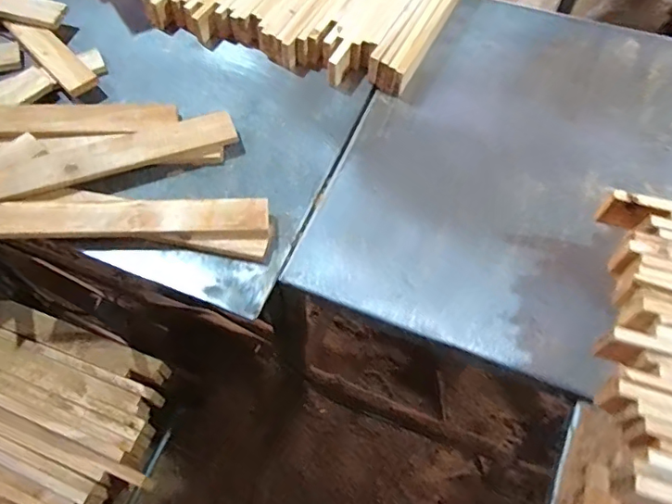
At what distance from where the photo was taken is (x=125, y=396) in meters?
0.951

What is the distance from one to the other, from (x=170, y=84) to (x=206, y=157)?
0.223 metres

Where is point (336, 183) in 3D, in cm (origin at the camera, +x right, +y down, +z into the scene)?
(-0.1, -13.1, 99.9)

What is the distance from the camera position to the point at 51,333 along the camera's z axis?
101.3 centimetres

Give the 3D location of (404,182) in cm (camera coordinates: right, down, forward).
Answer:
(13.1, -13.5, 101.5)

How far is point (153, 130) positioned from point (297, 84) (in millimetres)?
336

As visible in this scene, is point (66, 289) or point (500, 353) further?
point (66, 289)

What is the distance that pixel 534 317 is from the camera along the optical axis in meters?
0.872

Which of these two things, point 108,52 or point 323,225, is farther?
point 108,52

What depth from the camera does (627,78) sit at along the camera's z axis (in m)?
1.170

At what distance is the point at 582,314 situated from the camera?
87.4 cm

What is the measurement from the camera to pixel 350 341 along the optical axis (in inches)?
59.19

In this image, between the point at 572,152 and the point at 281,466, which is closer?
the point at 572,152

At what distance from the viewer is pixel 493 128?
1095 millimetres

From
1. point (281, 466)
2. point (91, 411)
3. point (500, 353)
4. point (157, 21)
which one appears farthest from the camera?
point (281, 466)

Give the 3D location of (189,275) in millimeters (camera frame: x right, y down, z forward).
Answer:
(-259, 42, 902)

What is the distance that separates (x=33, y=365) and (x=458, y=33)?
1.166 m

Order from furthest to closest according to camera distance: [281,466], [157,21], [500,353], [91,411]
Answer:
[281,466]
[157,21]
[91,411]
[500,353]

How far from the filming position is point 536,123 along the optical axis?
43.22 inches

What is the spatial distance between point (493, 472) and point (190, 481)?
75.5 cm

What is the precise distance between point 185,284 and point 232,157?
0.291 m

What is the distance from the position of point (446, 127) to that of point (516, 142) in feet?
0.468

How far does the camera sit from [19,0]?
1.185m
